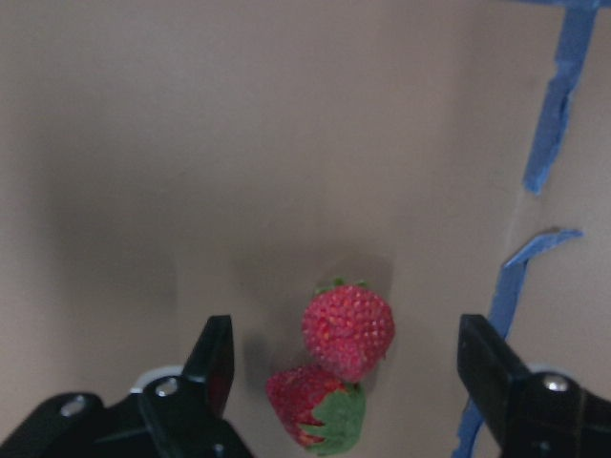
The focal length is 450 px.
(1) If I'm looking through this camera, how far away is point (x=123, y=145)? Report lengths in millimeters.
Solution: 144 millimetres
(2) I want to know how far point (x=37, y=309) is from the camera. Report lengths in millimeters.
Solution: 163 millimetres
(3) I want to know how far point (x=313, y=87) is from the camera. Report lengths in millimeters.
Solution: 139 millimetres
